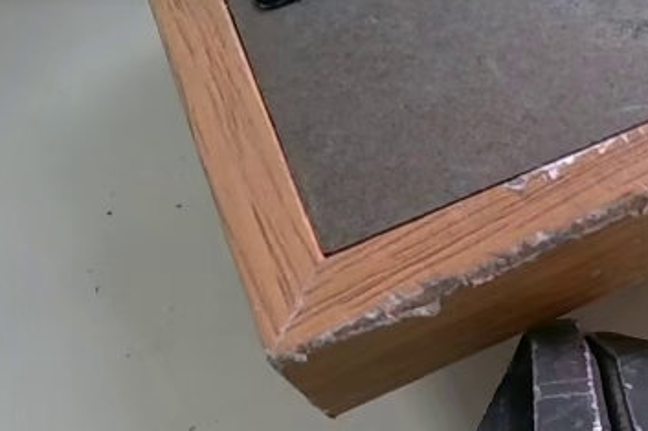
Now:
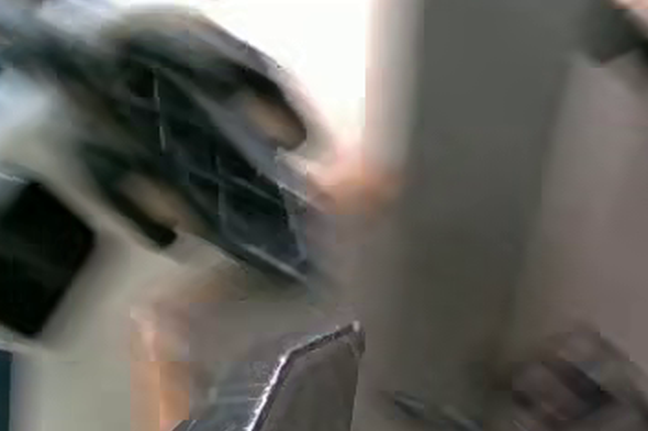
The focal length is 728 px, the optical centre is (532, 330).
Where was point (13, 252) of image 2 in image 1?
out of view
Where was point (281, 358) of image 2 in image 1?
moved
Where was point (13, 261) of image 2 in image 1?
out of view
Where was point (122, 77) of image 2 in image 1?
out of view
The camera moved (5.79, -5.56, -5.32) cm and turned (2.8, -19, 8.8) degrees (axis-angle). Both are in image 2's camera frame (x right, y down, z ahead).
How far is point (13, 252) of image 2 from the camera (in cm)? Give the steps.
Match in image 1: out of view, so can't triangulate
Depth ≈ 18.9 cm
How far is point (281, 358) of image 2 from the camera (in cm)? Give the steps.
Match in image 1: it moved, so can't triangulate
Depth ≈ 7.6 cm
